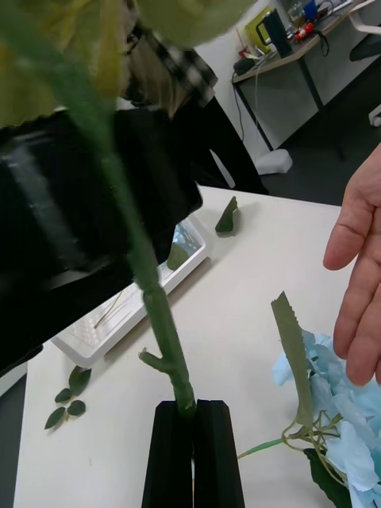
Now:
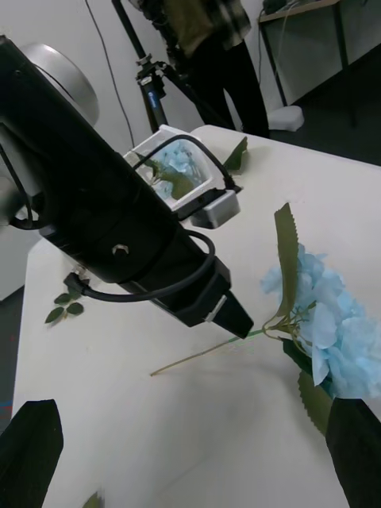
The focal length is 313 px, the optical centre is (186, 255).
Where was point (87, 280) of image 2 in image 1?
[89, 370]
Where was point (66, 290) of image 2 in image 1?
[67, 385]
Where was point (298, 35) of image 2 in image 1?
[271, 88]
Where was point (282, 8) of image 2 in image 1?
[252, 68]
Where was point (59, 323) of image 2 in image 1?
[60, 428]
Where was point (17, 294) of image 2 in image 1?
hidden
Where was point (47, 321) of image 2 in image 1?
[47, 427]
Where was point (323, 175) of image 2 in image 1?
[320, 228]
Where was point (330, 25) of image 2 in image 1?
[299, 75]
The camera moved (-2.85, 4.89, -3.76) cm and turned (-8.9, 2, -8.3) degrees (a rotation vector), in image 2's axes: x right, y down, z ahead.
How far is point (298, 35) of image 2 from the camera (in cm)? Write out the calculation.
Same point in image 1: (271, 88)
Lens distortion: small
Without the rotation = (271, 88) rotated by (8.9, -2, 8.3) degrees = (296, 37)
Shift in x = 296 − 298 = -2 px, too small to triangulate
Depth ≈ 224.8 cm
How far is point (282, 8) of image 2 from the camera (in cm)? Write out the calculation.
Same point in image 1: (252, 68)
Lens distortion: too large to triangulate
Depth ≈ 193.3 cm
